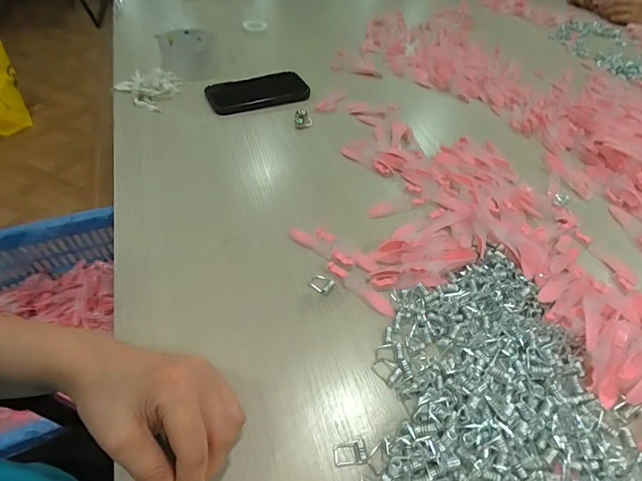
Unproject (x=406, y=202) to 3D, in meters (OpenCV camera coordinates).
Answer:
(0.100, -0.045, 0.438)

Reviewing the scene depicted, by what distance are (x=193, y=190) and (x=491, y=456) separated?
0.375m

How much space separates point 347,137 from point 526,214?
0.240 meters

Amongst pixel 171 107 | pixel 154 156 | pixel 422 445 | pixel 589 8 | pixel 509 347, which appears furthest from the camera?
pixel 589 8

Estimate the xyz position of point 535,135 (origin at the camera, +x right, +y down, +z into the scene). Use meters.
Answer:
(0.320, -0.156, 0.558)

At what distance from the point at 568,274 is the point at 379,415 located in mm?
235

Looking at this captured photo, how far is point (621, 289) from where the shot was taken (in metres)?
0.375

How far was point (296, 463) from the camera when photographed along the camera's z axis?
0.258 meters

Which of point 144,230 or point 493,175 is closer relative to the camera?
point 144,230

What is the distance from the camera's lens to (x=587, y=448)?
0.271 m

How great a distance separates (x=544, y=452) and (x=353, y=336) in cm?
15.9

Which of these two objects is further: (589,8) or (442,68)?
(589,8)

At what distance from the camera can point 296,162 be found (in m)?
0.485

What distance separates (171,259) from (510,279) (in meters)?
0.331

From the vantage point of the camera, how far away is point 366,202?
43.3 cm

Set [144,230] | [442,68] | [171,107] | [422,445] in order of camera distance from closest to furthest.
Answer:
[422,445] < [144,230] < [171,107] < [442,68]

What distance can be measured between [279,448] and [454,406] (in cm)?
13.2

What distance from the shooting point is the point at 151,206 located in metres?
0.393

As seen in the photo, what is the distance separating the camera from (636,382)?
0.292 metres

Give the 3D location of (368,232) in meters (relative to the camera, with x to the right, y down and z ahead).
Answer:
(0.051, -0.008, 0.399)

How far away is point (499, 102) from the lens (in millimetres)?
614

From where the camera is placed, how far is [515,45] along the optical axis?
780 millimetres

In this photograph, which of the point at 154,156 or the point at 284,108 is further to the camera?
the point at 284,108
